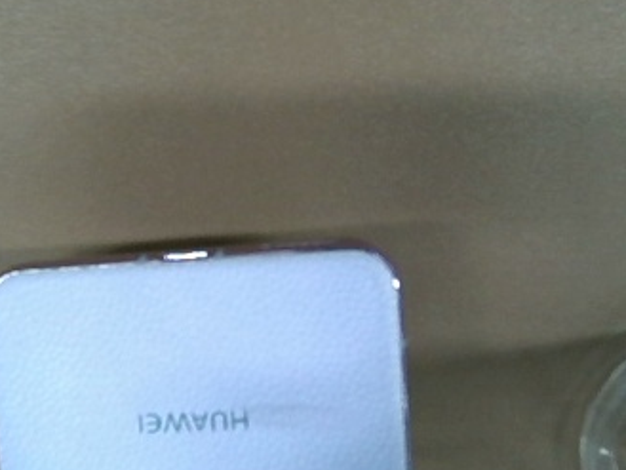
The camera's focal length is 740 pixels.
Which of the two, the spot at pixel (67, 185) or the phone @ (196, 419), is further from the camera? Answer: spot at pixel (67, 185)
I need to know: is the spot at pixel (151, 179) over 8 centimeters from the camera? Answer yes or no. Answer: Yes.
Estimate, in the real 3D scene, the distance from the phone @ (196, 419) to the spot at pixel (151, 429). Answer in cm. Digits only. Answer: 0.9
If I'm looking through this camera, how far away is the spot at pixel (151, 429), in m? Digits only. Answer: 0.131
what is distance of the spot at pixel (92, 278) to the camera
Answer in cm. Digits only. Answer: 13.0
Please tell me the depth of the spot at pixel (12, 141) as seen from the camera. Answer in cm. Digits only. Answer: 15.5
